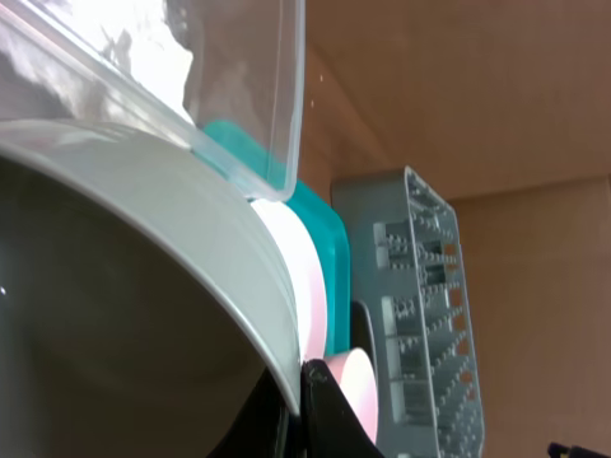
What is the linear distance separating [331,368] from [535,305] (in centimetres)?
81.8

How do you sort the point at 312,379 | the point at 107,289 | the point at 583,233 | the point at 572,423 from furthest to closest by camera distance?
the point at 583,233 > the point at 572,423 > the point at 107,289 > the point at 312,379

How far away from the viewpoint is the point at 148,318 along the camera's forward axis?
0.137 meters

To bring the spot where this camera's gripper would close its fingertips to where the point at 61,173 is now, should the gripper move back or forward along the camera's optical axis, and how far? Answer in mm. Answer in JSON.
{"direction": "back", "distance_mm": 31}

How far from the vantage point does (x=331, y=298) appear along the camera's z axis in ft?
1.679

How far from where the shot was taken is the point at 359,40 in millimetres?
578

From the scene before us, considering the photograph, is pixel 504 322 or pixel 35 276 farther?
pixel 504 322

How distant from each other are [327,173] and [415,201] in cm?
19.0

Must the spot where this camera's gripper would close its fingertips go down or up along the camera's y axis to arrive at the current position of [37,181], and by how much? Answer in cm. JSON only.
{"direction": "up", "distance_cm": 4.7}

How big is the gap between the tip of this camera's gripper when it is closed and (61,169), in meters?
0.064

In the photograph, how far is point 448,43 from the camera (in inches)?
22.95

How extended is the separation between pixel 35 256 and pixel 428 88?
66.5 centimetres

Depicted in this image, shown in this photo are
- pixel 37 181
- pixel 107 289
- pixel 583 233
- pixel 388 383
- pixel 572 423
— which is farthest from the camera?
pixel 583 233

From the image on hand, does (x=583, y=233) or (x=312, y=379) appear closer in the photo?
(x=312, y=379)

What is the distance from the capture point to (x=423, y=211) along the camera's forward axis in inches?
30.43

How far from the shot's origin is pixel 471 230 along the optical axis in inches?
44.70

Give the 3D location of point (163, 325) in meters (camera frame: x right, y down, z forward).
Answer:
(-0.047, 0.032, 0.136)

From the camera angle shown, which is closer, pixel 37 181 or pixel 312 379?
pixel 312 379

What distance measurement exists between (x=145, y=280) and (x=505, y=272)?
1100mm

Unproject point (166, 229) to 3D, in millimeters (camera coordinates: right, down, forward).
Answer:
(-24, 0, 69)

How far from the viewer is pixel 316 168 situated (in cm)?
53.0

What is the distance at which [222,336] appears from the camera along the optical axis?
0.429 ft

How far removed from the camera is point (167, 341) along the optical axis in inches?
5.41

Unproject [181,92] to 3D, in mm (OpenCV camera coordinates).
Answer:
(-86, -95, 285)

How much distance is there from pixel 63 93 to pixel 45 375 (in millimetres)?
148

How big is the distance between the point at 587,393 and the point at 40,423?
3.644 ft

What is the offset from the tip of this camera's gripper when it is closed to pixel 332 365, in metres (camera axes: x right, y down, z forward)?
(0.030, 0.100, 0.311)
